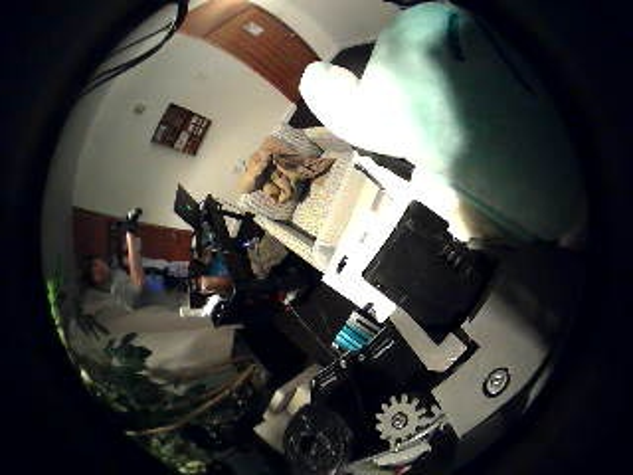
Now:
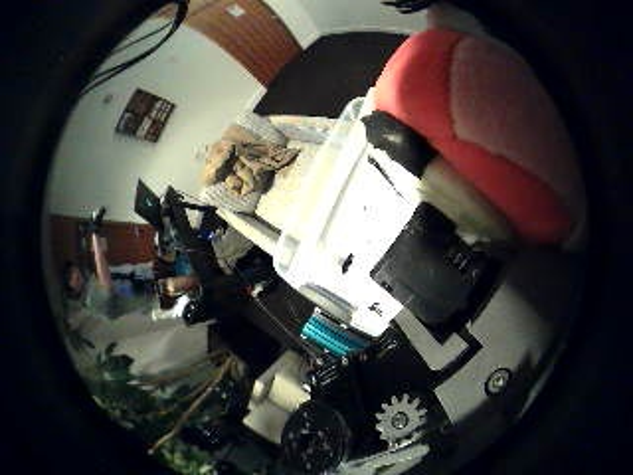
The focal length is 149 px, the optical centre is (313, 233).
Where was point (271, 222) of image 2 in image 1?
[307, 230]
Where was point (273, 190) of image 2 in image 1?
[309, 199]
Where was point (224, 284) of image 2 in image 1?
[257, 286]
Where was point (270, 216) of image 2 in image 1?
[305, 224]
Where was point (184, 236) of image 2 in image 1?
[222, 239]
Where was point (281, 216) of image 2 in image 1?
[317, 224]
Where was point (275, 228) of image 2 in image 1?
[311, 236]
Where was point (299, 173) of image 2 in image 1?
[333, 182]
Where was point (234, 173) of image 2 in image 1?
[271, 181]
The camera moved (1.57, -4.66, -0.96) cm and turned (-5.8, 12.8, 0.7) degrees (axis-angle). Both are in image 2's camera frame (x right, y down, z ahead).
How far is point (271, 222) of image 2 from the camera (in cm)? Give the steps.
Same point in image 1: (307, 230)
Lens distortion: small
With the camera's turn undone = (307, 230) rotated by (5.8, -12.8, -0.7) degrees = (272, 215)
Parallax in y = 215 - 222 = -7 px, too small to triangulate
Depth by eye ~ 96.1 cm
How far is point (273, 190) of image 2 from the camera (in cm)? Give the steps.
Same point in image 1: (309, 199)
Lens distortion: small
With the camera's turn undone = (309, 199) rotated by (5.8, -12.8, -0.7) degrees = (274, 181)
Parallax in y = 181 - 190 = -9 px, too small to triangulate
Depth by eye ~ 97.0 cm
